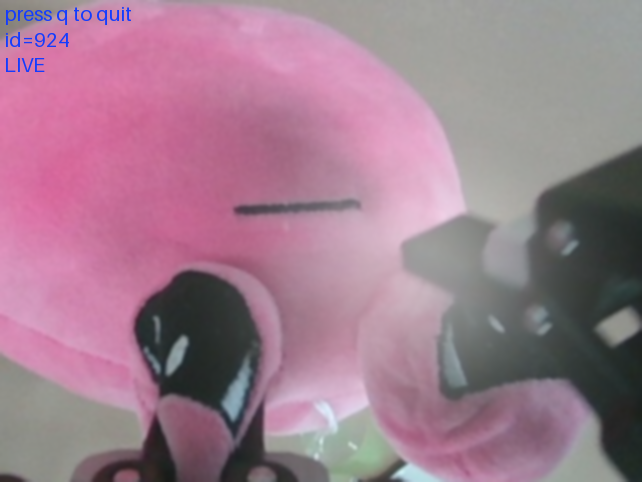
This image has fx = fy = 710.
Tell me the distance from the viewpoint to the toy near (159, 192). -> 17.1 cm.
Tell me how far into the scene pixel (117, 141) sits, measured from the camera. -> 17.6 cm.
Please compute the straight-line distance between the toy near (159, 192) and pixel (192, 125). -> 1.9 cm.
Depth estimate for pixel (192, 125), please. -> 17.5 cm.
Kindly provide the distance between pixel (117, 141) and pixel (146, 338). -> 5.8 cm.
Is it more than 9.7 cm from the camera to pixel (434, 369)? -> Yes.
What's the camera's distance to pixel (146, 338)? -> 14.4 cm.
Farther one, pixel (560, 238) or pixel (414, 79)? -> Pixel (414, 79).
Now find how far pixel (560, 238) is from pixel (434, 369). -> 3.8 cm.
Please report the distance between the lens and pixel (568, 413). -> 15.3 cm.
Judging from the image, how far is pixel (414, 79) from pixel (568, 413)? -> 46.3 cm.
